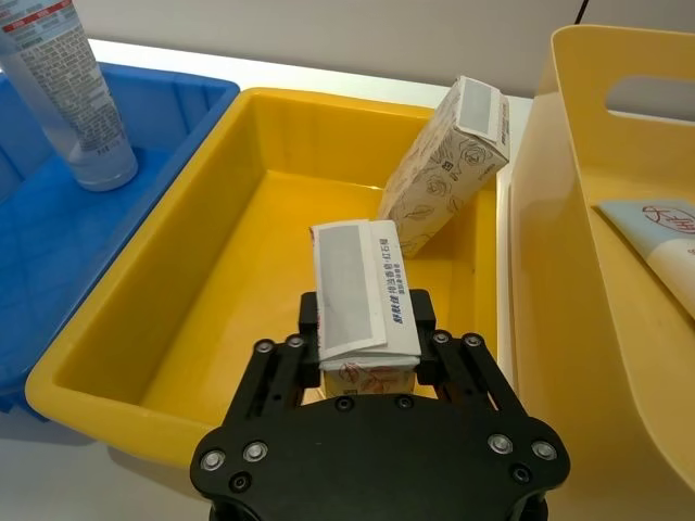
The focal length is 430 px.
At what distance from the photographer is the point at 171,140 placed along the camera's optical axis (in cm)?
33.4

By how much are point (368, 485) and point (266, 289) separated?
0.617 ft

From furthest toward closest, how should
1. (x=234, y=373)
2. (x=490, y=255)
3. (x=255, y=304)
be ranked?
(x=255, y=304), (x=234, y=373), (x=490, y=255)

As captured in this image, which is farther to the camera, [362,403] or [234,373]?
[234,373]

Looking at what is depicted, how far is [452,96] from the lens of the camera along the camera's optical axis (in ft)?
0.819

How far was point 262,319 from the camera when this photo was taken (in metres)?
0.259

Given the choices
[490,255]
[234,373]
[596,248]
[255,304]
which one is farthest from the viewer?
[255,304]

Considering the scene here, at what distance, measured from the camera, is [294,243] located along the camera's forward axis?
11.67 inches

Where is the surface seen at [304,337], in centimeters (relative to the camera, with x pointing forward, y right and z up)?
(15.0, -1.6, -2.7)

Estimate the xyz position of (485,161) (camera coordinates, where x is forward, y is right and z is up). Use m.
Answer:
(0.223, 0.071, 0.051)

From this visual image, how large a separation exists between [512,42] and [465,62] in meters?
0.043

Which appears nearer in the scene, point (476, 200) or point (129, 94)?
point (476, 200)

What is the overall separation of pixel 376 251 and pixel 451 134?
9.6cm

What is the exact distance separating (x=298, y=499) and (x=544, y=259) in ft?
0.556

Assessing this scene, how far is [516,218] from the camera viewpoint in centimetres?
29.2

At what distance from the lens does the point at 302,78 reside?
42.3 cm

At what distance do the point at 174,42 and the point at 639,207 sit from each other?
0.472 meters

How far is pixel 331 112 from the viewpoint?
28.6cm

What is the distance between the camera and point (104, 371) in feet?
0.627

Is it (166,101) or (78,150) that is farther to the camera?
(166,101)

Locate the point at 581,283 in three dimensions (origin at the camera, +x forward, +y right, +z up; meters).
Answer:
(0.160, 0.088, -0.009)

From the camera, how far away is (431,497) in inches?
3.66

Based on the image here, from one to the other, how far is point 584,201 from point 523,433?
99 millimetres
